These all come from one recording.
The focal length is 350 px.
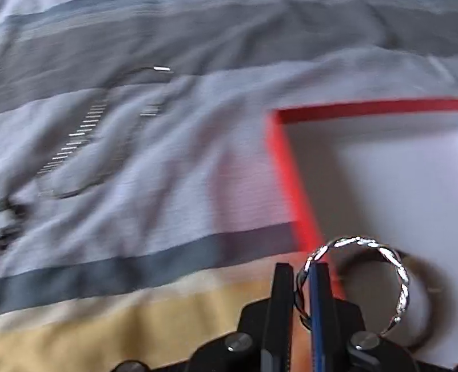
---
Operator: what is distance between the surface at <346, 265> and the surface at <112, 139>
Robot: roughly 206 mm
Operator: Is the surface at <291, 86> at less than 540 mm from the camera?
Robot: yes
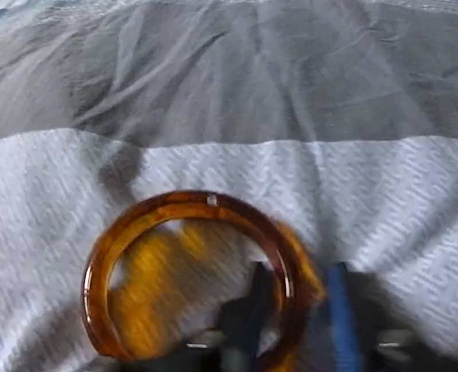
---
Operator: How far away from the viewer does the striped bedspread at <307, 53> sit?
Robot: That's 184 mm.
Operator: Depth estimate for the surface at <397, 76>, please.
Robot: 165 mm from the camera.
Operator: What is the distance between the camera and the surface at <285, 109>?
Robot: That's 156 mm.
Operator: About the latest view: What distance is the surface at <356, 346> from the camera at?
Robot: 71 mm from the camera.
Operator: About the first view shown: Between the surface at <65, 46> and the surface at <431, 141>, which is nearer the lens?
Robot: It's the surface at <431, 141>.
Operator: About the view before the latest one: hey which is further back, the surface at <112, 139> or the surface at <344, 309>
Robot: The surface at <112, 139> is farther.
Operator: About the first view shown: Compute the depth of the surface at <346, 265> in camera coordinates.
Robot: It's about 216 mm away.
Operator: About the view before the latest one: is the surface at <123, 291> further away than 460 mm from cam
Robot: no
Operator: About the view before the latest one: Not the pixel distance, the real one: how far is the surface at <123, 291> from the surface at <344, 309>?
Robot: The distance is about 151 mm.
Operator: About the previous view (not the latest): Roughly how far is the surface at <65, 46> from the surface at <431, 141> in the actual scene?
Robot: The distance is about 418 mm.
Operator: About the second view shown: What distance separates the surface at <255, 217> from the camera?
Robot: It's 117 mm away.
